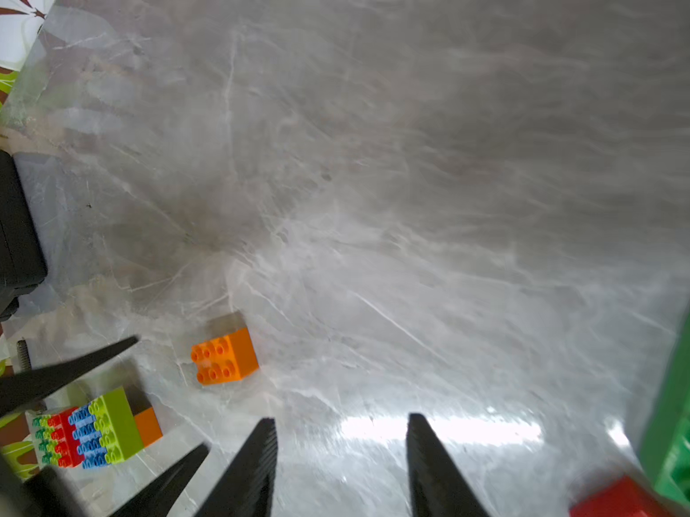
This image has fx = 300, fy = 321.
Query: To push the lime brick at (122, 443) away from the red lego brick at (623, 509), which side of the lime brick at (122, 443) does my hand go on, right or left, from the camera's view?
Result: Right
Query: If a gripper meant to grasp the rightmost of the orange brick at (225, 358) or the red lego brick at (623, 509) in the image slipped onto the other one, which did it end up grasping?
Result: The orange brick
Query: Using a heat-style depth colormap where near is light and far is dark, would the lime brick at (122, 443) or the red lego brick at (623, 509) be the lighter patch? Answer the lime brick at (122, 443) or the red lego brick at (623, 509).
Result: The red lego brick
Query: Suppose the red lego brick at (623, 509) and the lime brick at (122, 443) were aligned directly in front of the lens, one behind the other. Which would hide the other, the red lego brick at (623, 509) or the lime brick at (122, 443)?
Result: The red lego brick
Query: Seen from the wrist camera, should the robot steer its gripper right or left to approach the orange brick at (225, 358)?
Result: Left
